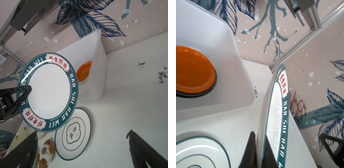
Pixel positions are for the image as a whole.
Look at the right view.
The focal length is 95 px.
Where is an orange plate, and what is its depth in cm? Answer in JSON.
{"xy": [184, 69], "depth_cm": 29.0}
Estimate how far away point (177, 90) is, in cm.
25.6
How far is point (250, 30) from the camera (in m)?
0.47
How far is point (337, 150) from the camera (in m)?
0.26
